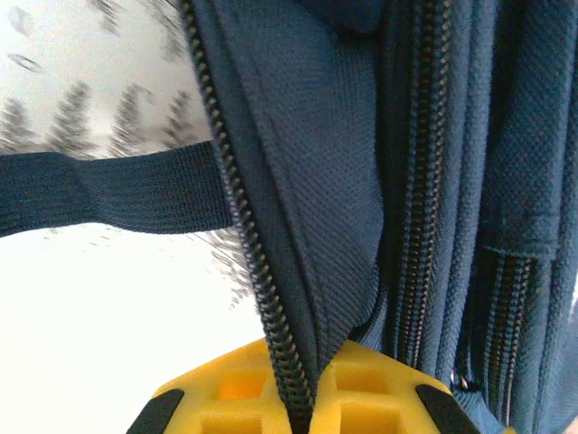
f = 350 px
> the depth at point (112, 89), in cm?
Around 13.0 cm.
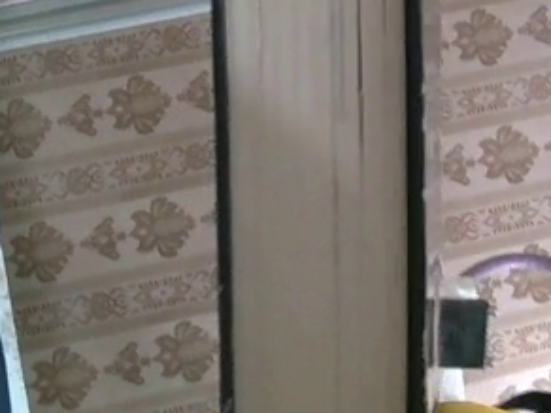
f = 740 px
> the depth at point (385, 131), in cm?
Around 6.0 cm.
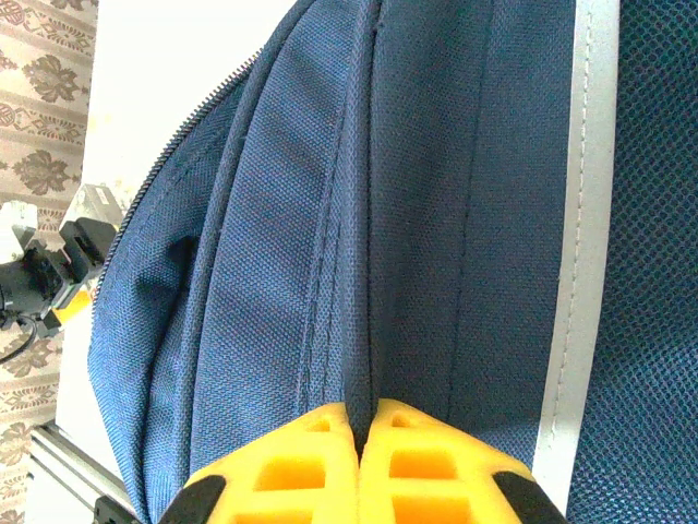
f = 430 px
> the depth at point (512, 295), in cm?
Around 10.8 cm.
